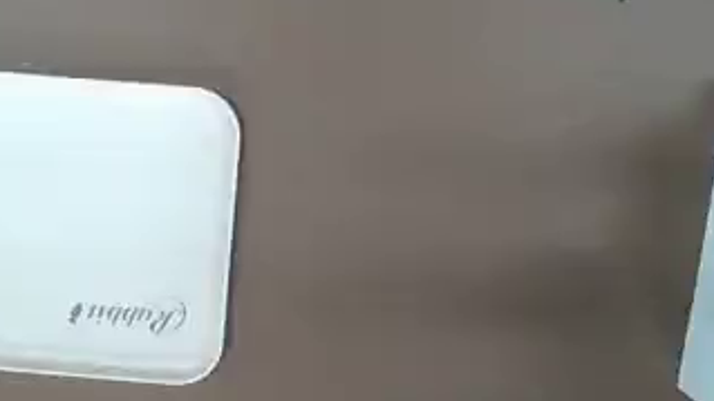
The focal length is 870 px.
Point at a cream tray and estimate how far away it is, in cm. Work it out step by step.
Position in the image: (25, 222)
Edge pixels: (6, 370), (29, 75)
Apparent size = √((29 - 6)² + (370 - 75)²) = 296 px
True size ≈ 22.2 cm
Distance from the camera = focal length · true size / apparent size = 870 · 22.2 / 296 = 65.2 cm
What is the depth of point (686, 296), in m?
0.648
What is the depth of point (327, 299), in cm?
65.0
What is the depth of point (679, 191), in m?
0.633
